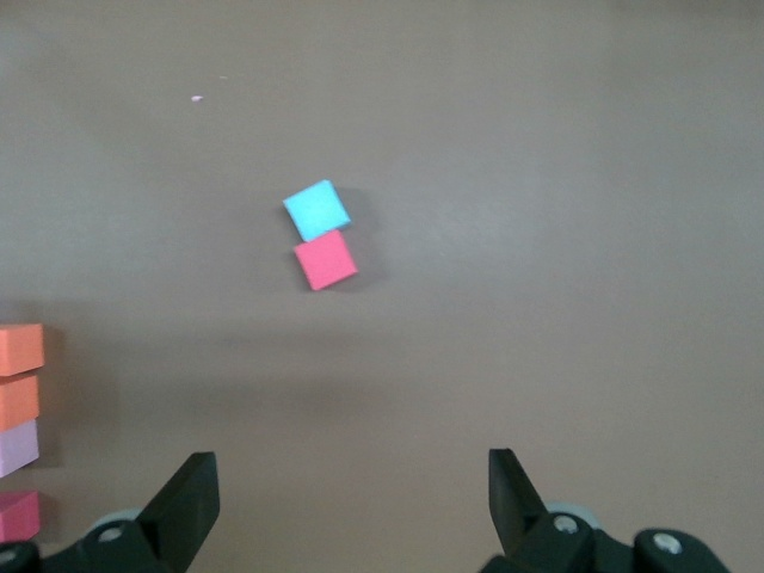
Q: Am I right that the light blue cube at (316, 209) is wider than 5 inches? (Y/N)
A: N
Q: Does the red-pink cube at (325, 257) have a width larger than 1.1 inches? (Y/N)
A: Y
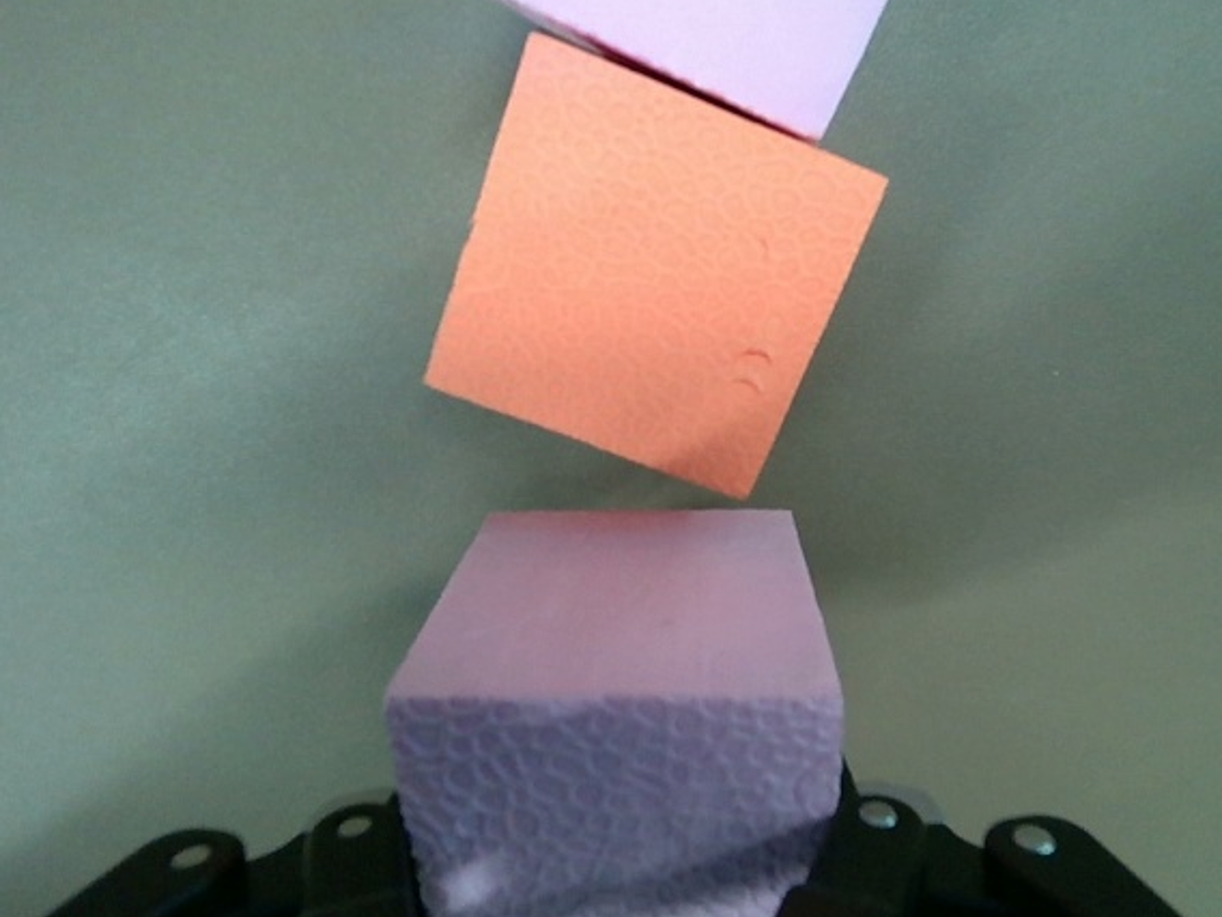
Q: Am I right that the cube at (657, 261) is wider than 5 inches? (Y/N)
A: N
